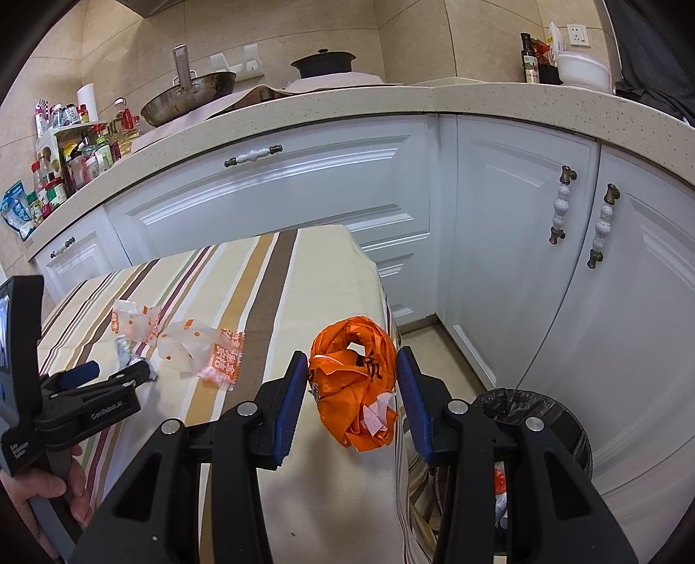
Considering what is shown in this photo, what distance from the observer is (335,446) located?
139 mm

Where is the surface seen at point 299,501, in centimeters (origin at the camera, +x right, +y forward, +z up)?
(-2.9, 11.1, -11.6)

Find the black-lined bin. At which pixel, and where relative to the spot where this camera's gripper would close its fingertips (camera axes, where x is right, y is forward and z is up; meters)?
[560,416], offset (0.345, 0.173, -0.169)

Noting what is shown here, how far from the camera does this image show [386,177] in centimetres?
56.6

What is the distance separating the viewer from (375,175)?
0.56 metres

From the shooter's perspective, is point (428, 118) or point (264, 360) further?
point (428, 118)

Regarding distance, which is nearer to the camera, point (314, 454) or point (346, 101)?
point (314, 454)

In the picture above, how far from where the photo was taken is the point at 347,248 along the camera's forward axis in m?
0.33

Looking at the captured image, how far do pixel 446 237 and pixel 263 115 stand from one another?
0.53 metres

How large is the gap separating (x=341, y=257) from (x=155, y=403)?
25.2 cm

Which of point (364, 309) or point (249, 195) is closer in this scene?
point (364, 309)

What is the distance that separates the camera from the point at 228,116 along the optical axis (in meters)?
0.38

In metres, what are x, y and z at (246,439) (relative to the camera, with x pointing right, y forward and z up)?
(-0.030, 0.065, -0.043)

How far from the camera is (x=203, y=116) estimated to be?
424 mm

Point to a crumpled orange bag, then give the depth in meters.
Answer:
[354,382], 0.102 meters

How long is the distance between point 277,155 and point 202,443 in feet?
1.75

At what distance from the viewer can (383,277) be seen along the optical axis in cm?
73.4

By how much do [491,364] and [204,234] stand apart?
0.76 meters

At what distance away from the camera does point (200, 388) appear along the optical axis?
0.18 metres
